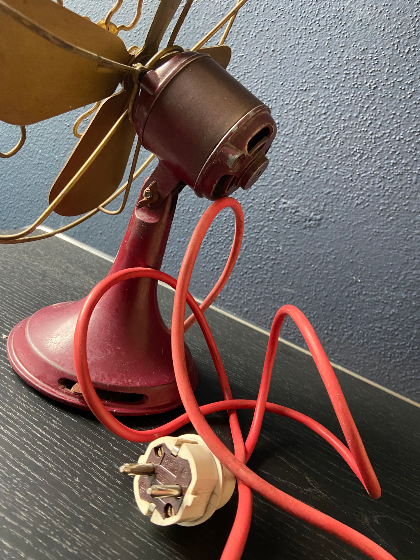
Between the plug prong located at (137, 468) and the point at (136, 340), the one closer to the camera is the plug prong located at (137, 468).
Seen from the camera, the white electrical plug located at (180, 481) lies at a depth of 251 millimeters.
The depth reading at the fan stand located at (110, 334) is 345 millimeters.
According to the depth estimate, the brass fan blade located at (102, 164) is 352 millimeters from the camera.
